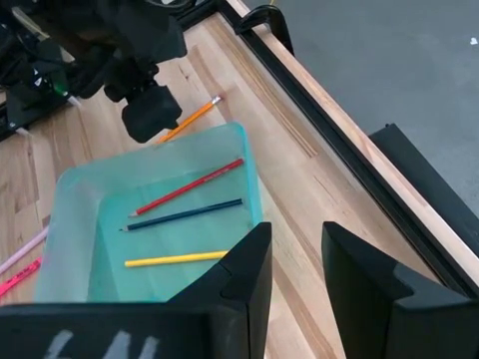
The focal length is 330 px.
From the wrist camera's view, toward which side should the red pencil at (234, 165) be moved to get in line with the gripper? Right
What 3D move in camera directions (left/right, up/down, forward/back) takes the dark blue pencil at (236, 202) to the position of the red pencil at (234, 165)? Left 0.6cm, up 5.0cm and forward 2.7cm
Which horizontal side of the yellow pencil at (209, 255) does the robot's hand occupy in the photo? Right
Starting at the red pencil at (234, 165) in the picture, would you move down or up to reach the yellow pencil at (209, 255)? Down
